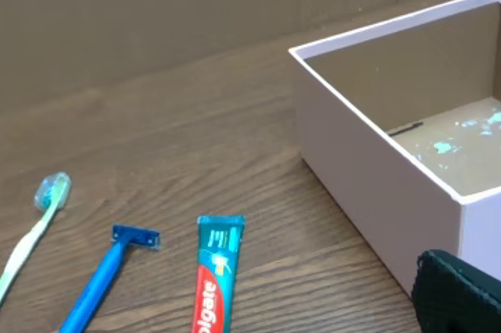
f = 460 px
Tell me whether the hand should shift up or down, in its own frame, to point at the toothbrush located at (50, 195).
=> Down.
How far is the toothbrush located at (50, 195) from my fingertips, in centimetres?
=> Approx. 34.4 cm.
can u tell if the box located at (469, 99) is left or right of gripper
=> Right.
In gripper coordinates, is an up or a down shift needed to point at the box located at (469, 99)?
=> Down.
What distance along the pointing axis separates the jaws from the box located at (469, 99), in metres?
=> Approx. 0.295 m.
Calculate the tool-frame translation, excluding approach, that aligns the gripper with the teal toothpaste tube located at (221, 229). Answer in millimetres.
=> Right 18 mm, then down 155 mm.
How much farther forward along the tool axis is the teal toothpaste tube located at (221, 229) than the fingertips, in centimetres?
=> Approx. 18.8 cm.
